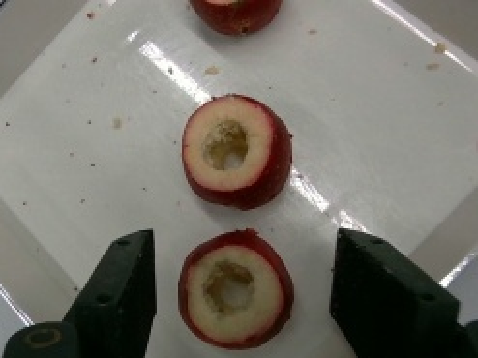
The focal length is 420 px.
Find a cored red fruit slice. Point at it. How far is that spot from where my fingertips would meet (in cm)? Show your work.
Where the fingertips would meet: pixel (241, 256), depth ~ 11.2 cm
Cored red fruit slice: pixel (235, 151), depth ~ 11.5 cm
Forward = object depth - fingertip depth = 11.5 - 11.2 = 0.3 cm
Right of the fingertips ~ -0.1 cm
Down from the fingertips ~ -2.8 cm
Distance = sqrt(forward**2 + right**2 + down**2) = sqrt(0.3**2 + (-0.1)**2 + (-2.8)**2) = 2.8 cm
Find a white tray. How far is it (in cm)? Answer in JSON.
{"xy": [59, 103], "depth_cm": 14.3}
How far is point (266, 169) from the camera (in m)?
0.11
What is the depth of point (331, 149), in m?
0.12
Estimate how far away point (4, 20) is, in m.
0.13
